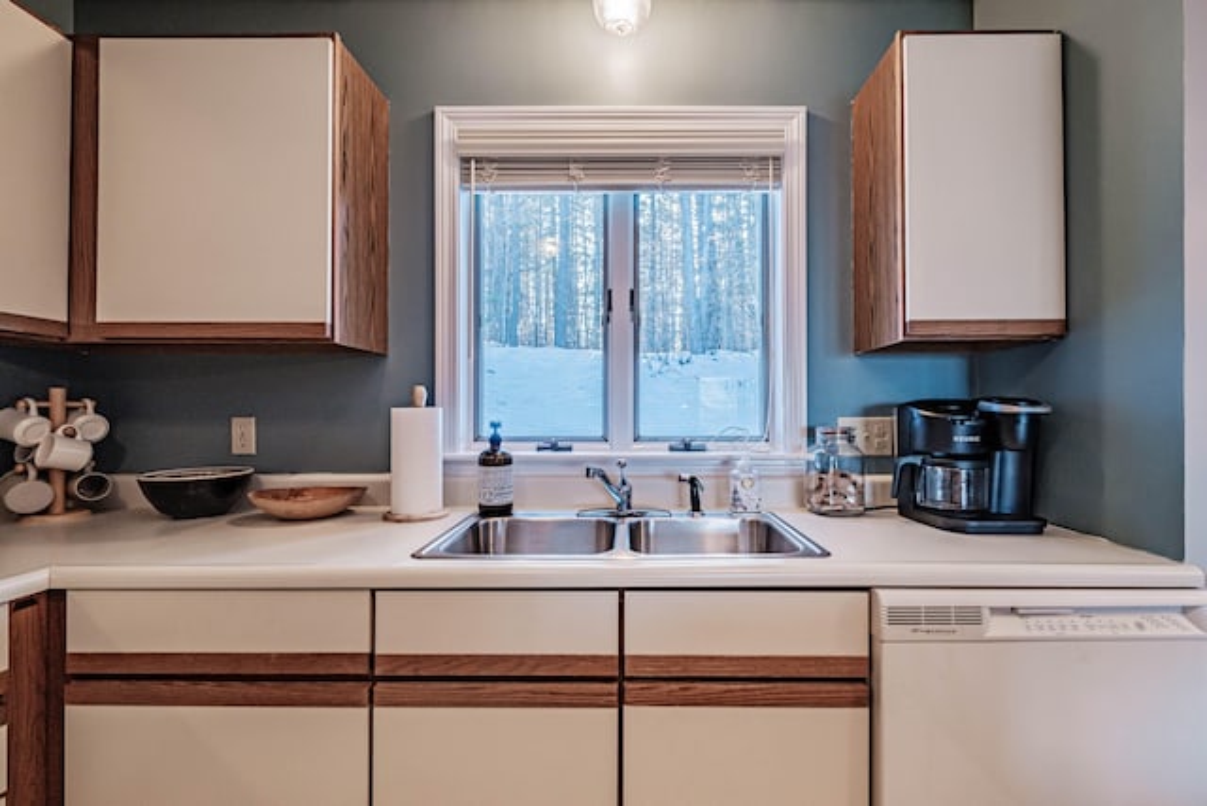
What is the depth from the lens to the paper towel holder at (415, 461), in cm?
167.2
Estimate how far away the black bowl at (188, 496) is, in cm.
158.7
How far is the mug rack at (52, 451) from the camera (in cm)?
168.7
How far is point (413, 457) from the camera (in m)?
1.637
